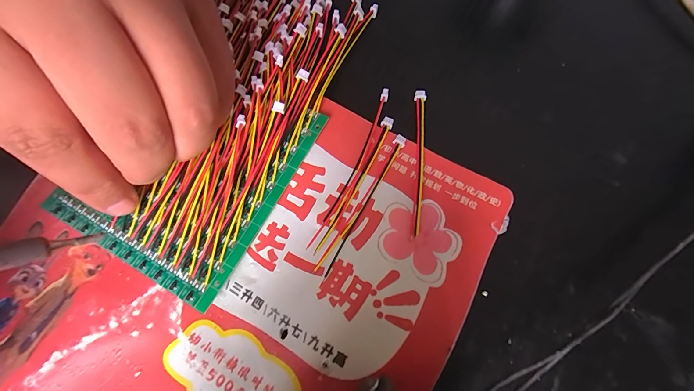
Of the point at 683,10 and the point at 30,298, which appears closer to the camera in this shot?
the point at 30,298

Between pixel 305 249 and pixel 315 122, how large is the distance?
59 mm

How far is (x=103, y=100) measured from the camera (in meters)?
0.089

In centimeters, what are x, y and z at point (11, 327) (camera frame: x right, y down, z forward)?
(-13.9, 5.5, 13.0)

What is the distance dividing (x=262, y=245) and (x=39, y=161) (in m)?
0.078

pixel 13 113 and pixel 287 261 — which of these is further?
pixel 287 261

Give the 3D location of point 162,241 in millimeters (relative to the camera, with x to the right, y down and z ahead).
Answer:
(-79, 20, 135)

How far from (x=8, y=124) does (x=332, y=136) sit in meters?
0.108

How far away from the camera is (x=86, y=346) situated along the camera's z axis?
125 mm

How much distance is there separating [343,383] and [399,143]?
103 millimetres

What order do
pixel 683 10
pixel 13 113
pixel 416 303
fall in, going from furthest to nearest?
pixel 683 10, pixel 416 303, pixel 13 113

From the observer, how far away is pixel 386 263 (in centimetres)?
13.2

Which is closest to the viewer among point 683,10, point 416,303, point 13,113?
point 13,113

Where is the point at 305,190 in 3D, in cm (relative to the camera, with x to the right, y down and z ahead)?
(-1.9, -0.2, 14.4)

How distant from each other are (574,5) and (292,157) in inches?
7.58

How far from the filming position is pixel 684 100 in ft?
0.587

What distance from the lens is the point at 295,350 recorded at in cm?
12.3

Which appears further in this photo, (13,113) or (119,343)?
(119,343)

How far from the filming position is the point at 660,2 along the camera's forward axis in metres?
0.168

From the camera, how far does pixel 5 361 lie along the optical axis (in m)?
0.123

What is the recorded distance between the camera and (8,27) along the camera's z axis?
80 millimetres

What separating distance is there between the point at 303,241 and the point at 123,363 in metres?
0.085

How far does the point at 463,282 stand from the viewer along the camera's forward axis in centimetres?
12.7
